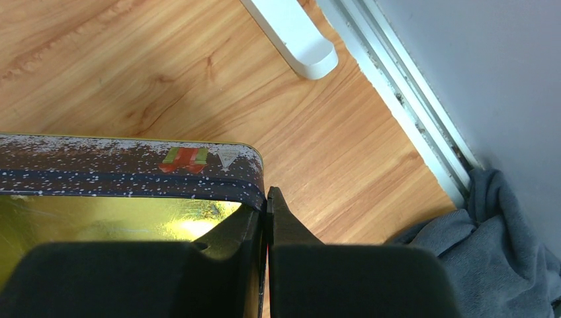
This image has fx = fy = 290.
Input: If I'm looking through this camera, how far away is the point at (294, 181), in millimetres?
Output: 243 millimetres
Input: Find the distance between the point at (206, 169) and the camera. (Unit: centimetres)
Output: 11.8 centimetres
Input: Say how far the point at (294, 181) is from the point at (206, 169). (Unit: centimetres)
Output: 13.3 centimetres
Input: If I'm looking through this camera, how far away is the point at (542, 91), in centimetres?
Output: 20.5 centimetres
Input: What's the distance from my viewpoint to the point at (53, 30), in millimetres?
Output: 204 millimetres
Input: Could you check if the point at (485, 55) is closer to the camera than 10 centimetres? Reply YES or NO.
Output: NO
